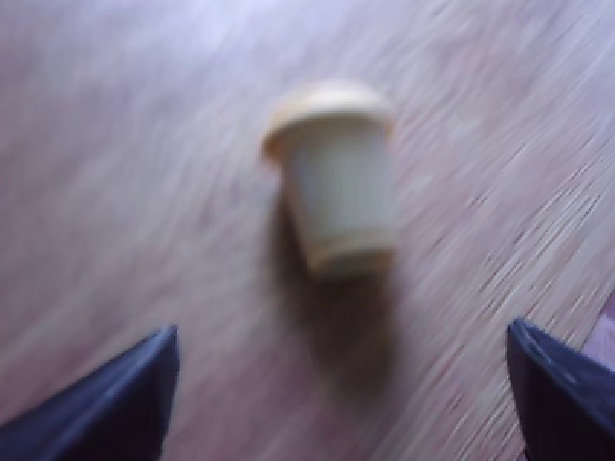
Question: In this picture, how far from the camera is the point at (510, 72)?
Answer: By my estimate, the point at (510, 72) is 24.1 cm from the camera.

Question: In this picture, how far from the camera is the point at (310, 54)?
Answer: By my estimate, the point at (310, 54) is 23.2 cm from the camera.

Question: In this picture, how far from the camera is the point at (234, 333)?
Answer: By my estimate, the point at (234, 333) is 17.4 cm from the camera.

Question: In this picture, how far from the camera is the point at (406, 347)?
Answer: By my estimate, the point at (406, 347) is 17.9 cm from the camera.

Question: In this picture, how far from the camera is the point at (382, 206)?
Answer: By my estimate, the point at (382, 206) is 17.2 cm from the camera.

